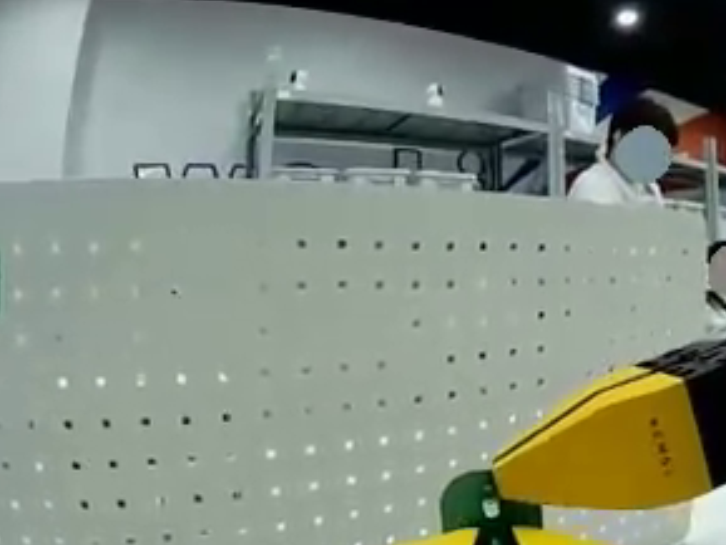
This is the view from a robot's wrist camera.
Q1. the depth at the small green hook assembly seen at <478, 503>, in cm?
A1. Approximately 11.8 cm.

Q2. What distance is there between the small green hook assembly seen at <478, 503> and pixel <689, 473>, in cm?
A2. Just about 5.2 cm.

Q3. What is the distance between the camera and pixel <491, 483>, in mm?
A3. It's 121 mm away.

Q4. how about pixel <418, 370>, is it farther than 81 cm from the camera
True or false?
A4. False

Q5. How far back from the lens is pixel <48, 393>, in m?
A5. Roughly 0.275 m from the viewpoint.

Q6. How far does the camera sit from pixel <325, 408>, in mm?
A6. Close to 329 mm.

